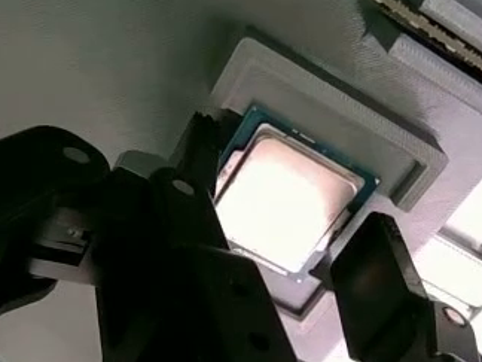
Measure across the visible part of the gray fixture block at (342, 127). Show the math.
Real span: about 5.8 cm
Endpoints: (227, 64), (434, 178)
Span in the image = sqrt((434 - 227)^2 + (178 - 64)^2) = 236 px
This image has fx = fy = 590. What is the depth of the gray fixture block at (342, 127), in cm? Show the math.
Distance = focal length * real span / span in the image = 590 * 5.8 / 236 = 14.5 cm
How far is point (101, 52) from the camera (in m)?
0.143
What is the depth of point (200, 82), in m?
0.146
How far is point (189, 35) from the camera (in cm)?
14.0
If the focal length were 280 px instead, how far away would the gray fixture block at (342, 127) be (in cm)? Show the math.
Distance = focal length * real span / span in the image = 280 * 5.8 / 236 = 6.9 cm
